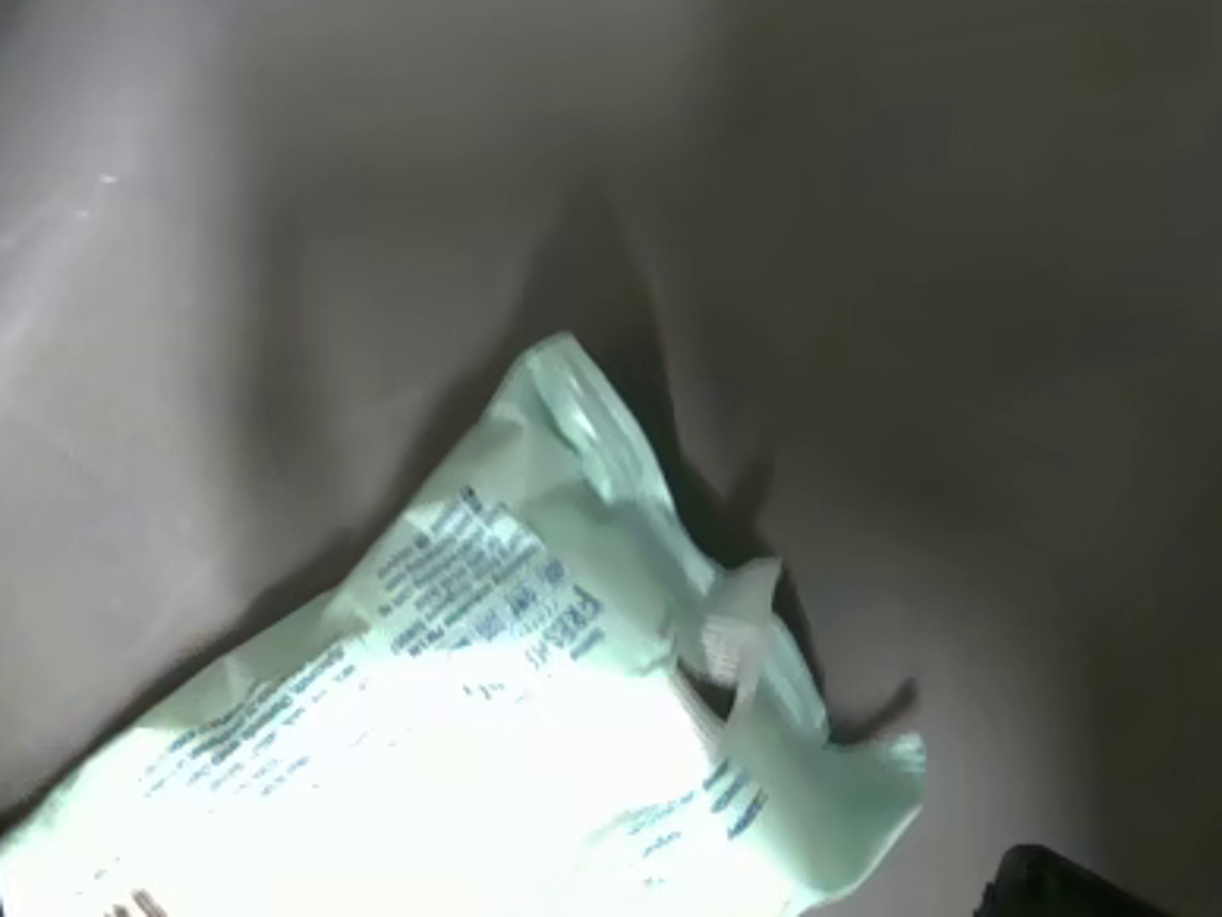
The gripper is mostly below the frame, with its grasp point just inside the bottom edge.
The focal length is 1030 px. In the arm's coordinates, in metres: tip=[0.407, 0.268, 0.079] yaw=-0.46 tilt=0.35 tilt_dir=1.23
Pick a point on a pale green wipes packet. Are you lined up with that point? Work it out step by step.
Pale green wipes packet: pixel (433, 842)
Going straight down, the gripper lands at: (487, 757)
Error right in the image ≈ -0.008 m
Error up in the image ≈ -0.014 m
Image right, in the arm's axes = (cos(yaw), sin(yaw)) = (cos(-0.46), sin(-0.46)) = (0.896, -0.444)
Image up, in the arm's axes = (-sin(yaw), cos(yaw)) = (0.444, 0.896)
Move = error right × image right + error up × image up = -0.008 × (0.896, -0.444) + (-0.014) × (0.444, 0.896) = (-0.013, -0.009) m
Target = tip + move = (0.407, 0.268) + (-0.013, -0.009) = (0.394, 0.259) m
Length of the move = √((-0.013)² + (-0.009)²) = 0.016 m
Lined up (within 0.02 m)? 0.016 < 0.02, so yes
